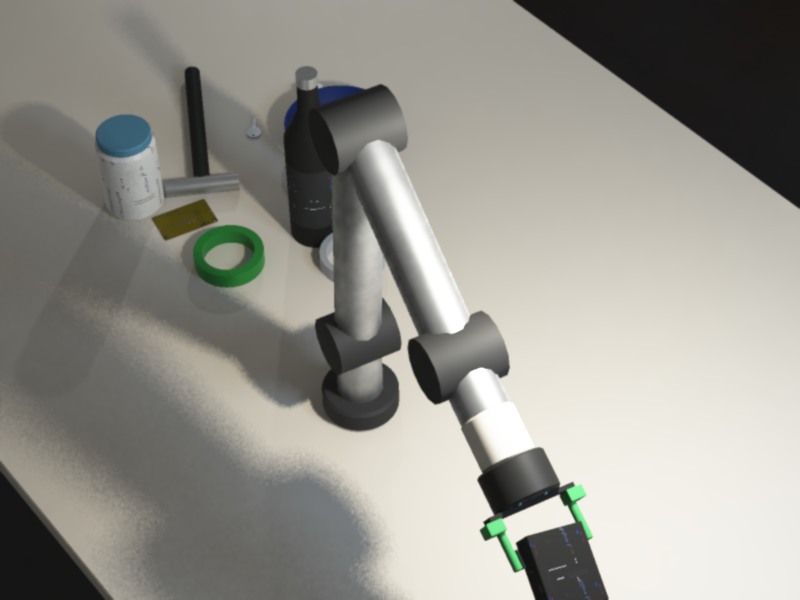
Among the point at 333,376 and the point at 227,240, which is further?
the point at 227,240

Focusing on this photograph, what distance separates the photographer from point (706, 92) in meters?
3.909

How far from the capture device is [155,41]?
283.5cm

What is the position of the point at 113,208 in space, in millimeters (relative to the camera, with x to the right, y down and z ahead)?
(-424, -135, 2547)

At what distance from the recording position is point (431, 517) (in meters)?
2.199

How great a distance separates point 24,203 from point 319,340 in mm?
609

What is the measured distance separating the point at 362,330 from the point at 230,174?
518 millimetres

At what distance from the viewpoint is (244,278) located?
8.079 ft

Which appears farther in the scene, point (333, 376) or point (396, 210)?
point (333, 376)

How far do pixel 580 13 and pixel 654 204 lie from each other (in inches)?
63.91

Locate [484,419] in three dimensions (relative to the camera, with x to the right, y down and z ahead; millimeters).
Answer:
(91, 129, 1853)

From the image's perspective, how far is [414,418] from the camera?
2.306 metres

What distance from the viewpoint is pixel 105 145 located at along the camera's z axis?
246.1 cm

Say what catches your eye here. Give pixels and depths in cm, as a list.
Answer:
- hammer (199, 149): 262.4 cm
- bottle (306, 169): 240.1 cm

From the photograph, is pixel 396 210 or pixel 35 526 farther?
pixel 35 526

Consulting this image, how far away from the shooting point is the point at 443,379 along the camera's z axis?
1.855 m

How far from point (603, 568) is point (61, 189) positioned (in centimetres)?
102.4

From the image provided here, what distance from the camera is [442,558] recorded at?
2158mm
